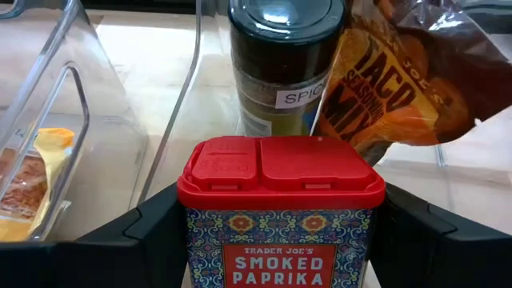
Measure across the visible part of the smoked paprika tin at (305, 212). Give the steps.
Real size ≈ 5.6 cm
Endpoints: (186, 212), (373, 212)
Size in pixels = 373 - 186 = 187 px
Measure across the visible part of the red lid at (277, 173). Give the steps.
Real size ≈ 6.1 cm
Endpoints: (183, 173), (376, 173)
Size in pixels = 376 - 183 = 193 px
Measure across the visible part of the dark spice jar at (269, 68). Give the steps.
Real size ≈ 3.7 cm
Endpoints: (234, 68), (330, 68)
Size in pixels = 330 - 234 = 96 px
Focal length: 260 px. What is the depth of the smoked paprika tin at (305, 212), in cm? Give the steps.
Distance from the camera = focal length * real size / size in pixels = 260 * 5.6 / 187 = 7.8 cm
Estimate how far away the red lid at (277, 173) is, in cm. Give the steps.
Distance from the camera = focal length * real size / size in pixels = 260 * 6.1 / 193 = 8.2 cm
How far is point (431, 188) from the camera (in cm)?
16.9
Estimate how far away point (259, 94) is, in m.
0.10
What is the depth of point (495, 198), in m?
0.16
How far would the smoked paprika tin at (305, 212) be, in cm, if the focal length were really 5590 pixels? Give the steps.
Distance from the camera = focal length * real size / size in pixels = 5590 * 5.6 / 187 = 167.4 cm
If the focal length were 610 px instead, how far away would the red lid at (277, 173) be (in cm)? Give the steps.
Distance from the camera = focal length * real size / size in pixels = 610 * 6.1 / 193 = 19.3 cm
